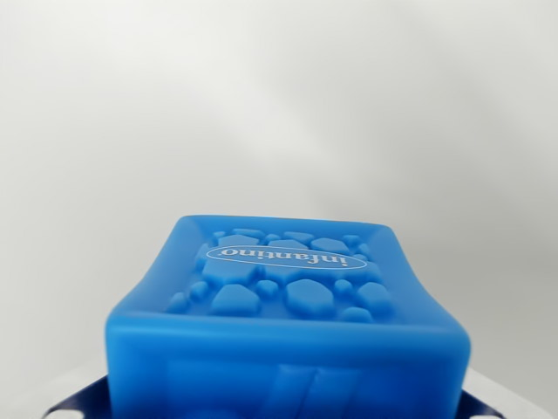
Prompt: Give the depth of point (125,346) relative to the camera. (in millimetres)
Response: 70 mm

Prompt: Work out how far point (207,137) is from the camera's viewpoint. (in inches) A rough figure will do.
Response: 8 in

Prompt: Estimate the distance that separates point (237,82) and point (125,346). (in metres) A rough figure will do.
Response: 0.16 m

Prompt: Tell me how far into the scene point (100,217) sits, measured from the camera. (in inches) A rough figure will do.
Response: 9 in

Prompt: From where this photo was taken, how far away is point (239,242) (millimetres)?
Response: 98 mm

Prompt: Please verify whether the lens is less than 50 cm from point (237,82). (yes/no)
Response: yes

